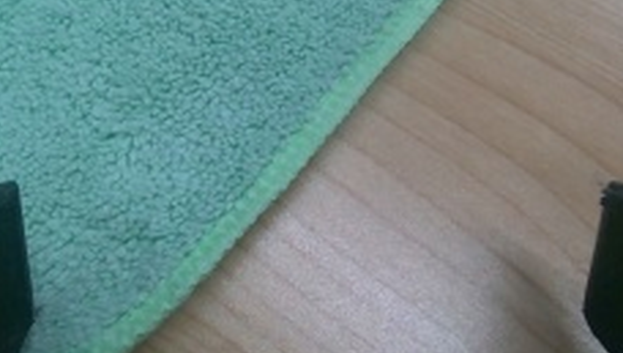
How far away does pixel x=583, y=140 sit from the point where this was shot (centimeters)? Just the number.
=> 12.4
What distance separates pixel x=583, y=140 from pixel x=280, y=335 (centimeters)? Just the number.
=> 7.2
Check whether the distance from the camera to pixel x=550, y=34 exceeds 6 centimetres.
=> Yes
